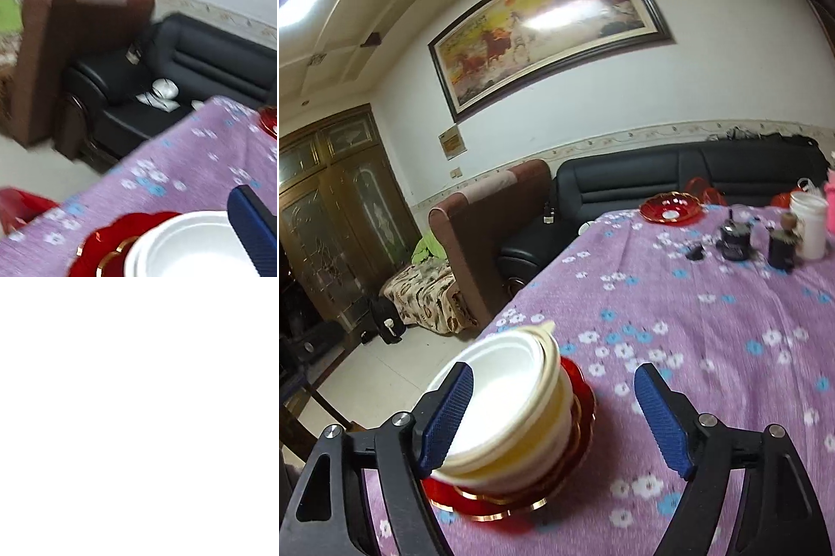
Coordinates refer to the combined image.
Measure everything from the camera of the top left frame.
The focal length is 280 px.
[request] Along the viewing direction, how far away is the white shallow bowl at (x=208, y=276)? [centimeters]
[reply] about 24.7 centimeters
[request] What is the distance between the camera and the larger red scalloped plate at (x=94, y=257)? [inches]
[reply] about 9.8 inches
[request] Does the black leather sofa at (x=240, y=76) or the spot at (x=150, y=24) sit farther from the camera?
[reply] the spot at (x=150, y=24)
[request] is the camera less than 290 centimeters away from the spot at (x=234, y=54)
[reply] yes
